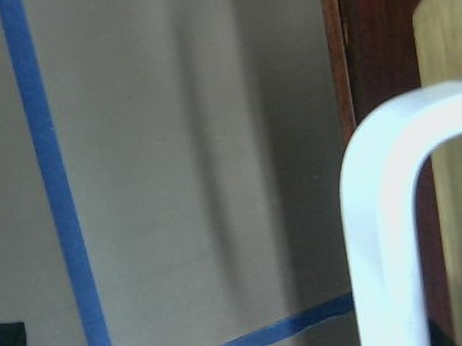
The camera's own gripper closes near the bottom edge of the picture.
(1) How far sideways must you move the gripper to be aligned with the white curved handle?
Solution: Right by 38 millimetres.
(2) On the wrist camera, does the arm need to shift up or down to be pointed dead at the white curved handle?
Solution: Up.
